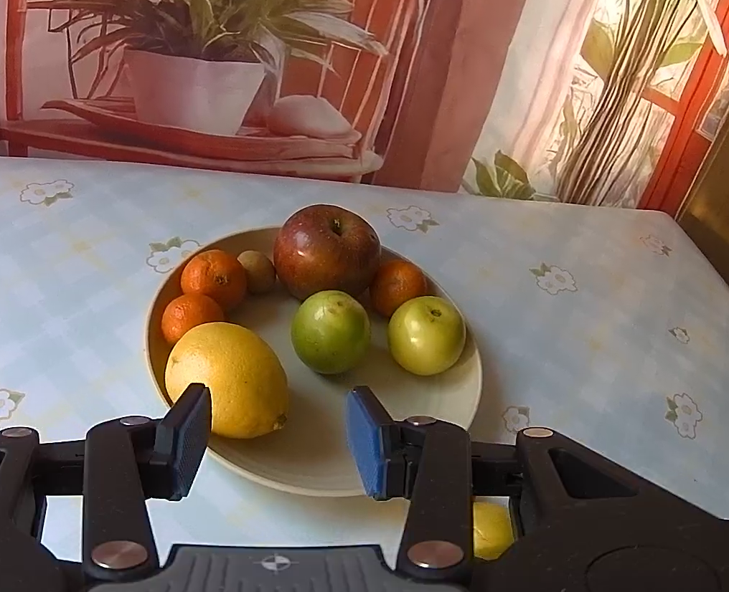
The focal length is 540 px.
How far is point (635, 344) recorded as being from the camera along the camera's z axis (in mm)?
412

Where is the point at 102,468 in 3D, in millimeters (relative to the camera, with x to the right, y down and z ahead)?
(-43, 30, 79)

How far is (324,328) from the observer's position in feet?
0.936

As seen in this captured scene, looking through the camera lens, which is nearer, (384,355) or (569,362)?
(384,355)

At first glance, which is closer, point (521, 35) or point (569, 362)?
point (569, 362)

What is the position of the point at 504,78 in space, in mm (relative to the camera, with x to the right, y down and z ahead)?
(165, -239, 555)

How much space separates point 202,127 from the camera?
51.7 centimetres

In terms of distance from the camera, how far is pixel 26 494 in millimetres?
70

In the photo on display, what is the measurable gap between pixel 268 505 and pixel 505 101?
0.507 m

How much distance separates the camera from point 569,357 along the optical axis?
0.383 metres

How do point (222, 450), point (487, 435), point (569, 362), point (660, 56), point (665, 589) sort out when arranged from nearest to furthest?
point (665, 589) → point (222, 450) → point (487, 435) → point (569, 362) → point (660, 56)

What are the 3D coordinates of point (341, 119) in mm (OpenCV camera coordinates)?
(-21, -186, 545)

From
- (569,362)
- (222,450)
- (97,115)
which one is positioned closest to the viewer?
(222,450)

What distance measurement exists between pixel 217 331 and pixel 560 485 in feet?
0.653

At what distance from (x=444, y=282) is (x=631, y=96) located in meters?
0.412

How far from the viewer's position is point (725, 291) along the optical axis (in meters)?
0.521

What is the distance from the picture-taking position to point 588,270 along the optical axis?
47.4cm

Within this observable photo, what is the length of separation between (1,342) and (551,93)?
23.67 inches

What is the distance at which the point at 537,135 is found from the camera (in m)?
0.618

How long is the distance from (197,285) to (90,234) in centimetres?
12.2

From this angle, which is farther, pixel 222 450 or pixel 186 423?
pixel 222 450

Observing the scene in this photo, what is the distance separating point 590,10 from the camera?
1.659 ft

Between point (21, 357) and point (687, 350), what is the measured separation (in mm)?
522
